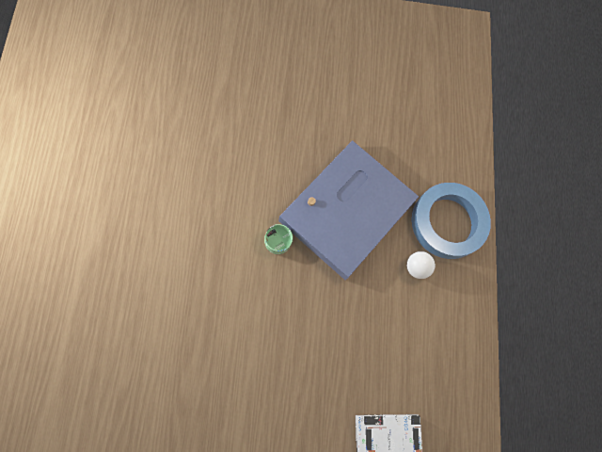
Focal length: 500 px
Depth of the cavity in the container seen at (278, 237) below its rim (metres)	0.018
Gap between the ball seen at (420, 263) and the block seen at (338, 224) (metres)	0.048
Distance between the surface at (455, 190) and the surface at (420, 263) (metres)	0.136
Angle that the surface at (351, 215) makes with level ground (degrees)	0
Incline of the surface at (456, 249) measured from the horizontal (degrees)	0
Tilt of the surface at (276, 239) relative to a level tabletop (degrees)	0
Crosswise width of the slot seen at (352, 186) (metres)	0.020
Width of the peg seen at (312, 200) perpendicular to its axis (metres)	0.011
